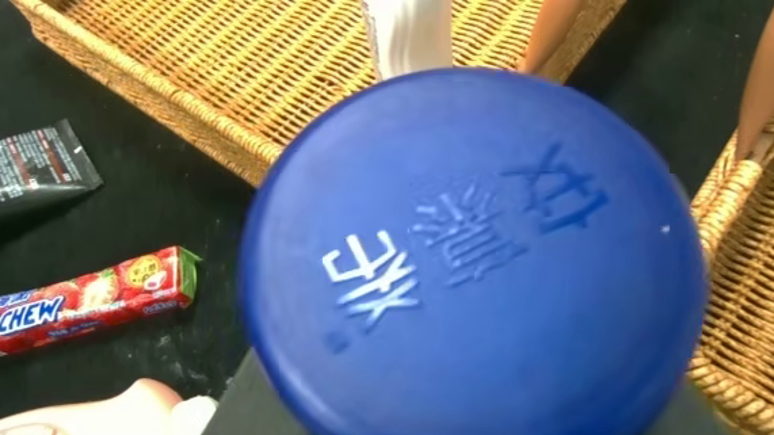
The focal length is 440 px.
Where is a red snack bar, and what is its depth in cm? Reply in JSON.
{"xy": [27, 319], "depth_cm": 22.6}
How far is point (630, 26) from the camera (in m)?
0.282
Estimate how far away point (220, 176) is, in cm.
27.3
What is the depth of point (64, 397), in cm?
22.6
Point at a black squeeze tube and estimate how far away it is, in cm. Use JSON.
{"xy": [34, 167], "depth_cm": 27.6}
